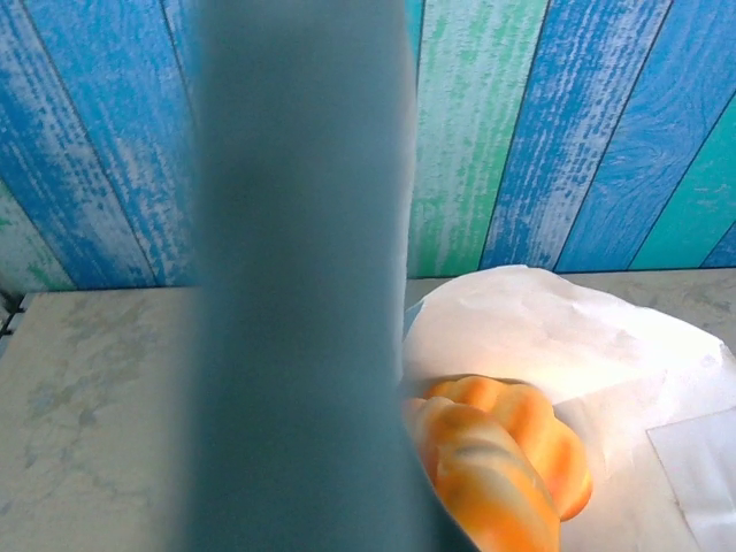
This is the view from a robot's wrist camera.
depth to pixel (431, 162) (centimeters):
43.1
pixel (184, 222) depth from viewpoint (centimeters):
46.4
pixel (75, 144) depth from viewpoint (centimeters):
39.3
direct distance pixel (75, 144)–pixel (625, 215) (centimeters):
55.2
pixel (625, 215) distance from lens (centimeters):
49.0
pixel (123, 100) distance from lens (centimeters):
36.8
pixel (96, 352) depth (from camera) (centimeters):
44.9
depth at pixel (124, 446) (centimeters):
38.8
